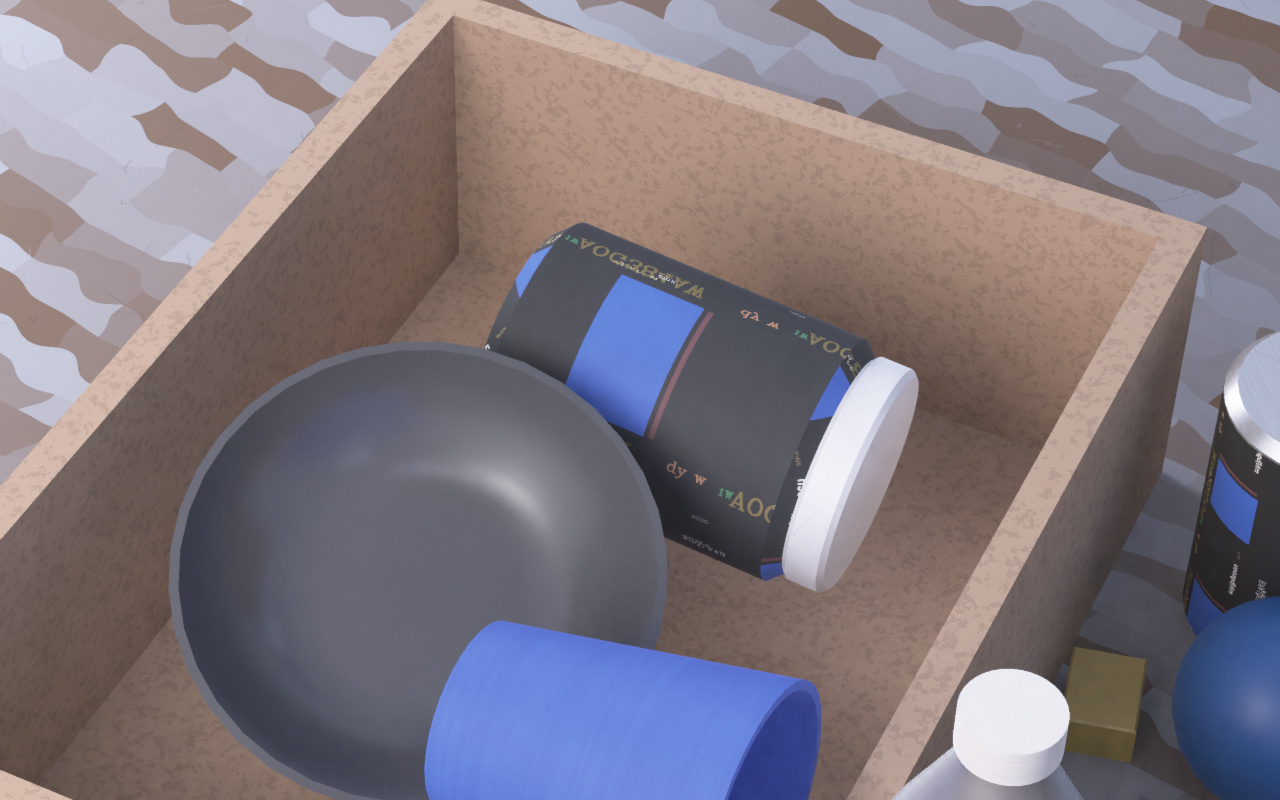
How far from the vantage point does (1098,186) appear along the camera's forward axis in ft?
4.352

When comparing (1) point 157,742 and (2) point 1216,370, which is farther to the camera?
(2) point 1216,370

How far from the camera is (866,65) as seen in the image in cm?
138.0

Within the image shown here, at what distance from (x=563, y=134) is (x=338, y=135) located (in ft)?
0.333

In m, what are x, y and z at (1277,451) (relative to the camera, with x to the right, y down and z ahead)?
(0.208, 0.017, 1.065)

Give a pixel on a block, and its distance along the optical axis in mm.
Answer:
(1103,703), 1106 mm

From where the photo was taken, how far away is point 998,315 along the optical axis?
3.866 feet

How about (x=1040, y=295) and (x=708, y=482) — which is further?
(x=1040, y=295)

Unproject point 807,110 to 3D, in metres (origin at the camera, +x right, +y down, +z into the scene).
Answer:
(0.060, -0.103, 1.168)

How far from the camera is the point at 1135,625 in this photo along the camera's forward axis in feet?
3.787

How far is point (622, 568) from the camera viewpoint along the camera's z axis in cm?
102.7

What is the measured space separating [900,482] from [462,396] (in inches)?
8.61

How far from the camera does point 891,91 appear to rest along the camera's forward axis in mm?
1368

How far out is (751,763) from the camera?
0.969 m

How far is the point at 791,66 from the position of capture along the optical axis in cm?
137.9

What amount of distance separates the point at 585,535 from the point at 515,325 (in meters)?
0.073

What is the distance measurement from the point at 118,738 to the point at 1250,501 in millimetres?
388

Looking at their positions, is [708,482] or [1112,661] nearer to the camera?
[708,482]
